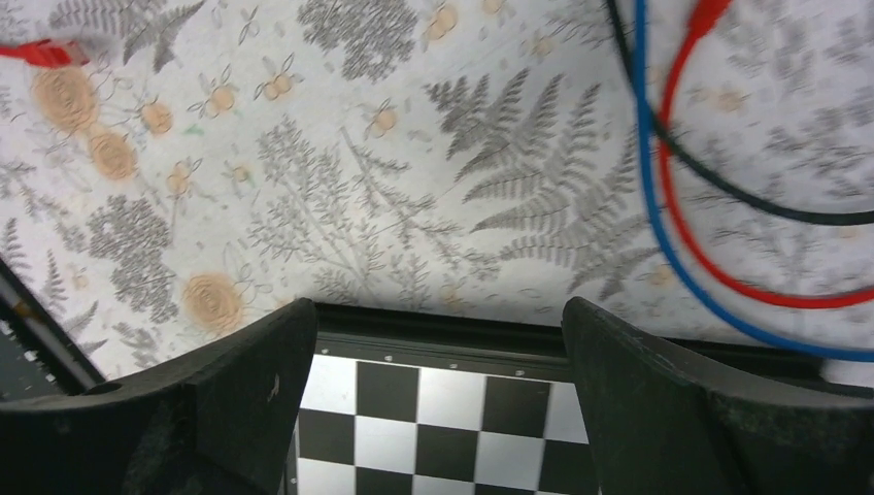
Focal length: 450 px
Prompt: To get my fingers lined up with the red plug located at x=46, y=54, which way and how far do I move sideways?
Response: left: 20.9 centimeters

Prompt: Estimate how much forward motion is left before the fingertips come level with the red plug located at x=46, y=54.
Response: approx. 15.0 centimeters

